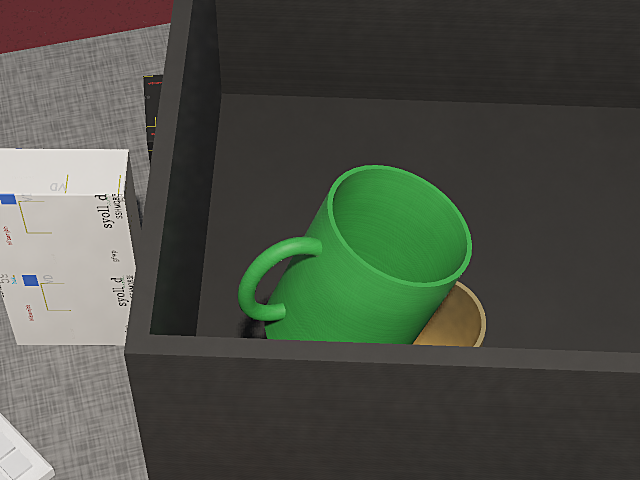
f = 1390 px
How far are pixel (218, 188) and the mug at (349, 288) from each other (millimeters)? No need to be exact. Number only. 338
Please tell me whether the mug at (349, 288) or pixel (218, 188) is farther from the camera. pixel (218, 188)
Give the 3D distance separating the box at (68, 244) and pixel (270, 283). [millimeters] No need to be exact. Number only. 187
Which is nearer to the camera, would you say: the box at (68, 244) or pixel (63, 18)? box at (68, 244)
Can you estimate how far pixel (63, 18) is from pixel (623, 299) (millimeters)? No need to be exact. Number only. 1248
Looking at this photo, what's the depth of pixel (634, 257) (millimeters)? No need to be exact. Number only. 1065
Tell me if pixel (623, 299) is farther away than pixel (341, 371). yes
